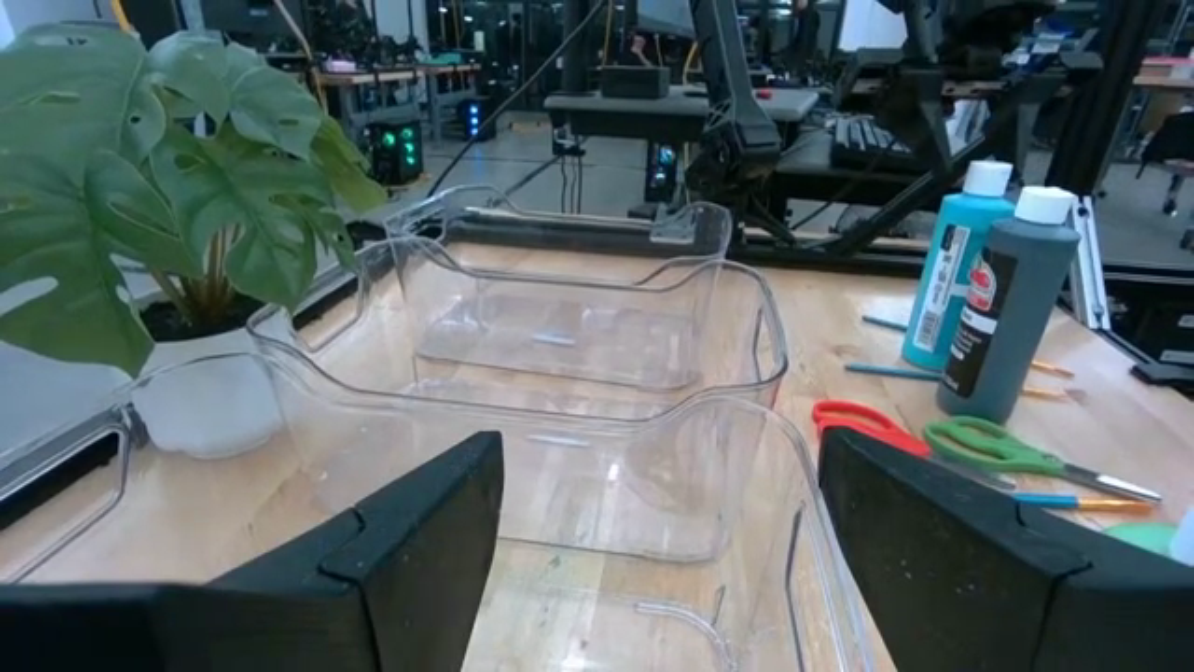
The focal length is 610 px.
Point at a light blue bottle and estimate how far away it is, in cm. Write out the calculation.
Position in the image: (972, 208)
Endpoints: (908, 360), (997, 163)
Size in pixels = √((997 - 908)² + (360 - 163)²) = 216 px
Actual size ≈ 16.3 cm
Depth = focal length · actual size / size in pixels = 610 · 16.3 / 216 = 46.0 cm
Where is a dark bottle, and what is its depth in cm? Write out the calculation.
Position in the image: (1021, 264)
Endpoints: (963, 413), (1052, 187)
Size in pixels = √((1052 - 963)² + (413 - 187)²) = 243 px
Actual size ≈ 15.7 cm
Depth = focal length · actual size / size in pixels = 610 · 15.7 / 243 = 39.4 cm
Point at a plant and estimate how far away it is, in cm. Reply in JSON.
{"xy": [206, 206], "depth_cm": 25.4}
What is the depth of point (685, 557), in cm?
30.8
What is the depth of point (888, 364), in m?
0.504
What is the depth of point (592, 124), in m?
1.164
